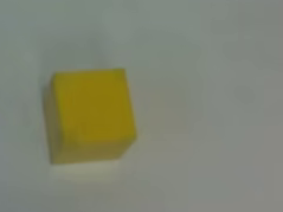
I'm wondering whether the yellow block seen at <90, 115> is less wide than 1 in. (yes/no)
no
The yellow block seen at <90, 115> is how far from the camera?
Depth: 14.5 in.
